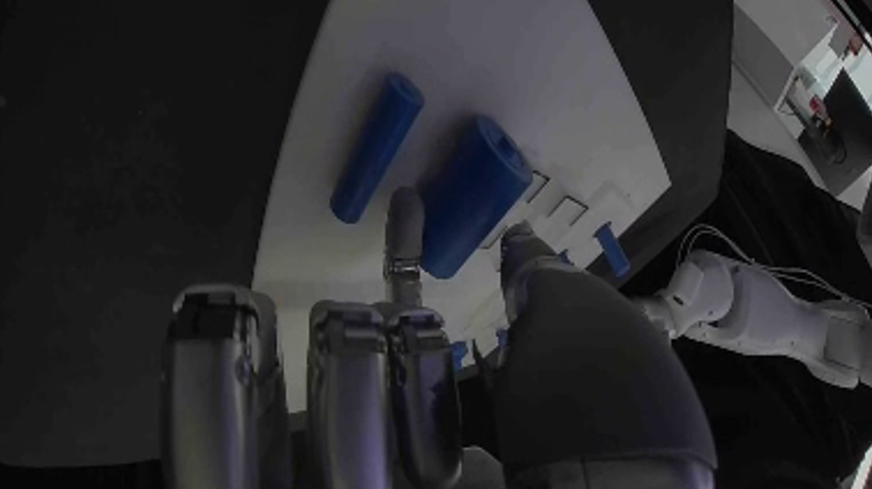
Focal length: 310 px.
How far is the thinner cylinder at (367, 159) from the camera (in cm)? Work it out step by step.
True size ≈ 4.7 cm
Edge pixels: (337, 216), (409, 81)
Size in the image = √((409 − 337)² + (216 − 81)²) = 153 px
Depth = focal length × true size ÷ size in the image = 310 × 4.7 ÷ 153 = 9.5 cm
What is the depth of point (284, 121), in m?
0.092
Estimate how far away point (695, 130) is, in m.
0.258
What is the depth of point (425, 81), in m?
0.102
